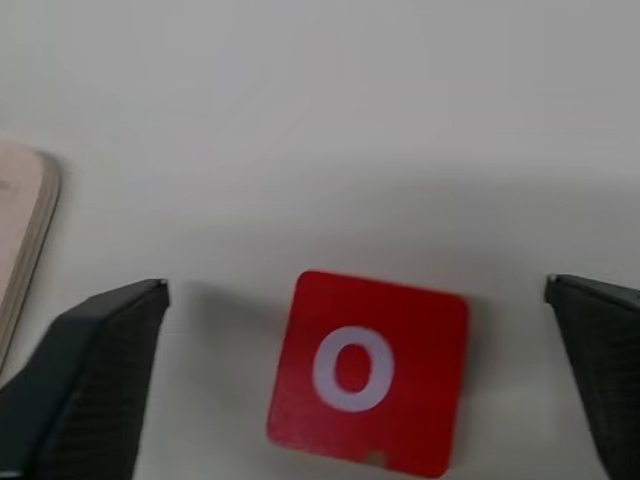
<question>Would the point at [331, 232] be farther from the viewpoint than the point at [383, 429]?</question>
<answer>yes</answer>
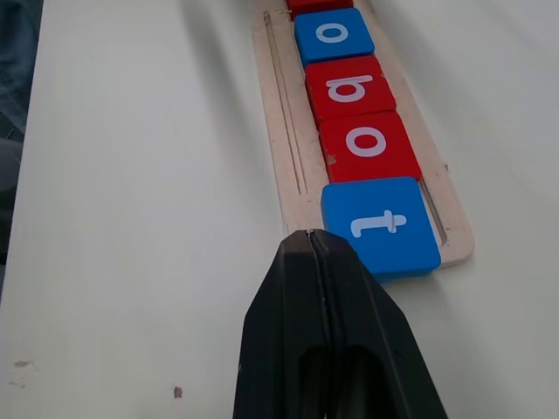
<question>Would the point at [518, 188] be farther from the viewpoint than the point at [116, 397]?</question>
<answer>yes</answer>
